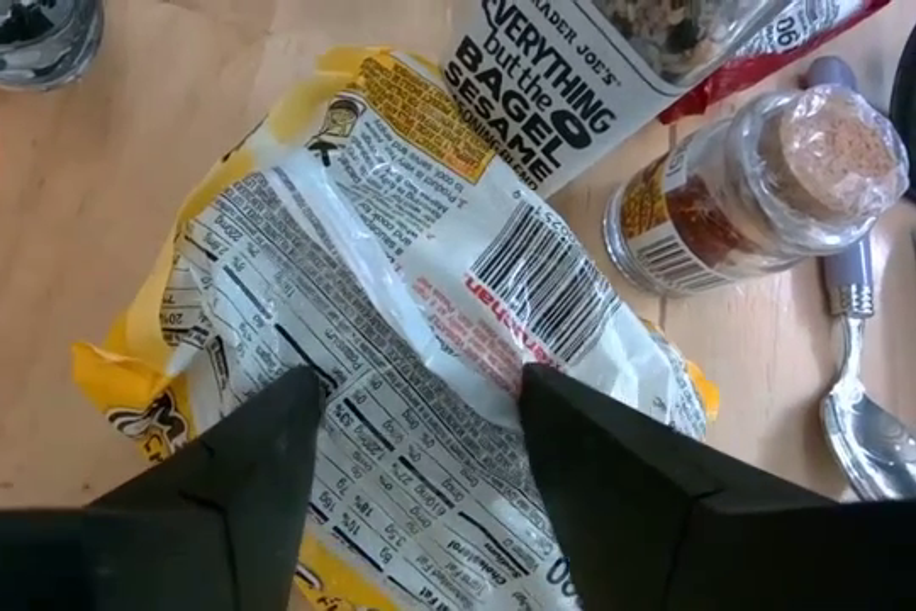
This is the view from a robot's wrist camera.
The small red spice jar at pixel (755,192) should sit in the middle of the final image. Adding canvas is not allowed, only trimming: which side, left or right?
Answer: left
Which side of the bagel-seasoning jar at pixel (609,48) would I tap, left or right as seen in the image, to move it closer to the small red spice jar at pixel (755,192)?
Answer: left
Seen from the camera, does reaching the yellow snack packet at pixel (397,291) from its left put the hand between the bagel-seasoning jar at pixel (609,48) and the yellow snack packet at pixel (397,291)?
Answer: no
